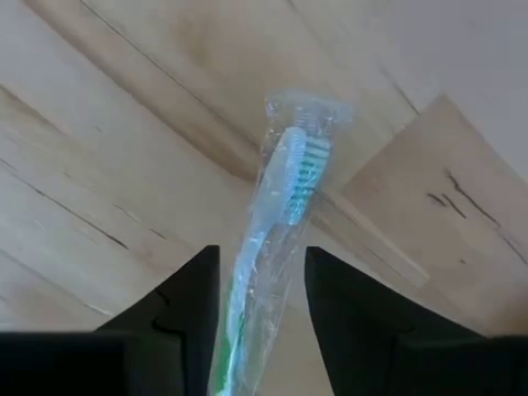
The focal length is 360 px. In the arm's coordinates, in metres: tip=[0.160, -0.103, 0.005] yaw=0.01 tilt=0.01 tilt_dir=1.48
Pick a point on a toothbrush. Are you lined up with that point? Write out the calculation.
Toothbrush: at (298, 161)
Where the gripper would land: (259, 238)
Error right in the picture ≈ 0.011 m
Error up in the picture ≈ 0.027 m
Picture right, in the arm's axes = (cos(yaw), sin(yaw)) = (cos(0.01), sin(0.01)) = (1.000, 0.010)
Picture up, in the arm's axes = (-sin(yaw), cos(yaw)) = (-0.010, 1.000)
Move = error right · picture right + error up · picture up = 0.011 · (1.000, 0.010) + 0.027 · (-0.010, 1.000) = (0.011, 0.027) m
Goal = tip + move = (0.160, -0.103) + (0.011, 0.027) = (0.171, -0.076) m
Length of the move = √(0.011² + 0.027²) = 0.029 m
Lined up (within 0.02 m)? 0.029 ≥ 0.02, so no
